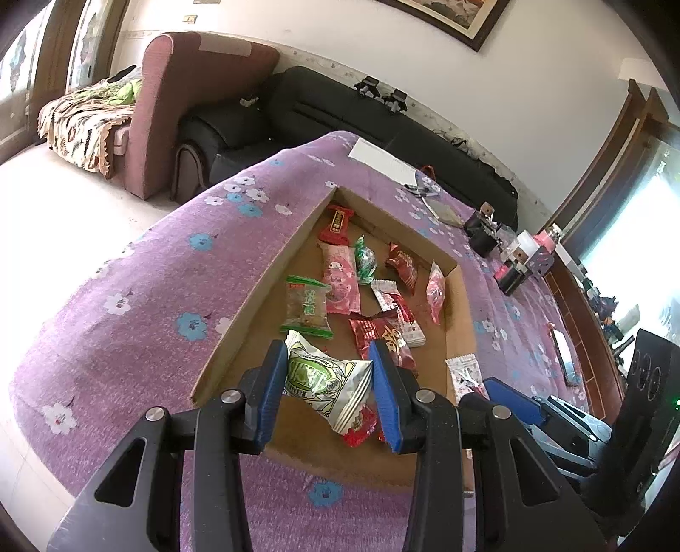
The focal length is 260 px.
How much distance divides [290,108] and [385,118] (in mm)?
570

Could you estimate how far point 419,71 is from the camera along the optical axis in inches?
48.22

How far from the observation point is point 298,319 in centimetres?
19.1

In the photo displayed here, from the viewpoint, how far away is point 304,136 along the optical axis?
1374 mm

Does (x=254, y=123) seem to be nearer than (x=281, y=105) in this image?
Yes

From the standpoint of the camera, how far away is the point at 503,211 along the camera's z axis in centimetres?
144.1

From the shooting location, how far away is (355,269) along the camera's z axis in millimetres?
256

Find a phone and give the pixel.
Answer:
(565, 353)

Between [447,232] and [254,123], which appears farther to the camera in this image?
[254,123]

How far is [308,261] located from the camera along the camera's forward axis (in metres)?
0.256

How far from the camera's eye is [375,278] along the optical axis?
11.18 inches

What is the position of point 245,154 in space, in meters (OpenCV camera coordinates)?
(-0.391, -0.591, 1.104)

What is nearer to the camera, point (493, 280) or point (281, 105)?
point (493, 280)

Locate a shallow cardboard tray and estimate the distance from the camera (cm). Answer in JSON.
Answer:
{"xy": [255, 297], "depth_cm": 17.1}

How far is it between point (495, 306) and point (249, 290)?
1.343 feet

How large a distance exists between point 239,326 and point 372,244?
21.5 cm

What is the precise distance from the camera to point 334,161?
0.462m

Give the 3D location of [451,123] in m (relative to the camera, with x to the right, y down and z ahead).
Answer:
(0.832, -1.036, 1.385)

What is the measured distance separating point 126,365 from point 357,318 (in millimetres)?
178
